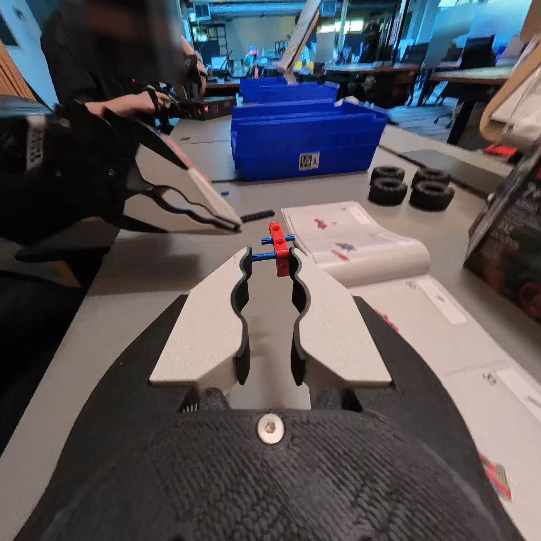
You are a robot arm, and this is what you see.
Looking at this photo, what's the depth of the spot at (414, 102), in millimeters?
4858 mm.
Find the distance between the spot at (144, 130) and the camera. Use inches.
7.1 in.
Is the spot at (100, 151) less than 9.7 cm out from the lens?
No.
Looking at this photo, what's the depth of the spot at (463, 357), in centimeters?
18.1 cm.
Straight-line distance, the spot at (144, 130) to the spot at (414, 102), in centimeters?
664.5 cm.
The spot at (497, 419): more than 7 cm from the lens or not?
Yes.
